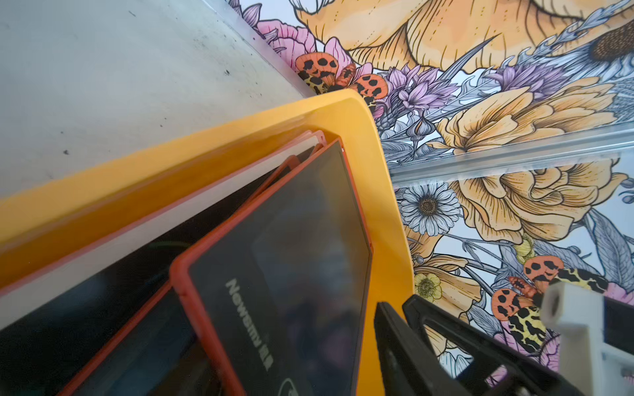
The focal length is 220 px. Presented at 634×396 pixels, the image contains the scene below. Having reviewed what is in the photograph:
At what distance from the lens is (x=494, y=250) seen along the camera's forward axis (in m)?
0.430

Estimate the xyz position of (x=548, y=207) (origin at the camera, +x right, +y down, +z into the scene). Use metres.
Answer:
(0.429, 0.027, 0.399)

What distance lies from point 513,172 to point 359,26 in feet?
1.395

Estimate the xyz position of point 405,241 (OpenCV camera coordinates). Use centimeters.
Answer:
(12.1, 5.9, 28.1)

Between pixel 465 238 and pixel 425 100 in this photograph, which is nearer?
pixel 425 100

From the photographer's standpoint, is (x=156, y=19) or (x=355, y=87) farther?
(x=355, y=87)

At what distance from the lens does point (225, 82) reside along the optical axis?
0.179 m

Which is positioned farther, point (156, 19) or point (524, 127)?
point (524, 127)

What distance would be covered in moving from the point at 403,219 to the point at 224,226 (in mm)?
536

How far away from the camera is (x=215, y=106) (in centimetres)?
16.8

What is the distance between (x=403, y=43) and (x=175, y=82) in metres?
0.234

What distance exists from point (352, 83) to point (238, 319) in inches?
11.86

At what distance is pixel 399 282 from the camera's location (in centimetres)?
28.7

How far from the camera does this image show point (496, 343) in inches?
5.32

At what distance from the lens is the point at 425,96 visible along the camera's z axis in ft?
1.057

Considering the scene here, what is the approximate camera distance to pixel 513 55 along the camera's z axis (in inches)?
10.01

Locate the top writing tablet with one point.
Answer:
(291, 256)

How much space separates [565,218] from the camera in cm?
38.3
